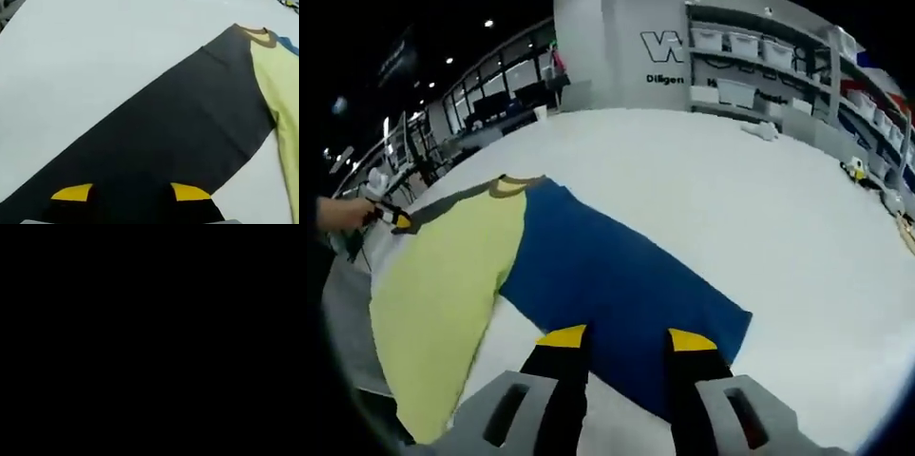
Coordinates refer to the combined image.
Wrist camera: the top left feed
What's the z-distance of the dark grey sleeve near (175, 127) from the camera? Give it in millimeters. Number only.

156

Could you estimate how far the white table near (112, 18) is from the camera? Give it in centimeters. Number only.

25.4

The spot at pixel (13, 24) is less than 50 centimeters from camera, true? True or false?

True

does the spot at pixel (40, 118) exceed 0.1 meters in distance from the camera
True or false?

True

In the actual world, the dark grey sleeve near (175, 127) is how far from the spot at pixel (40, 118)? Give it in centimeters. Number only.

14.0

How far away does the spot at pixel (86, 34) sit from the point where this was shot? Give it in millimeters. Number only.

224

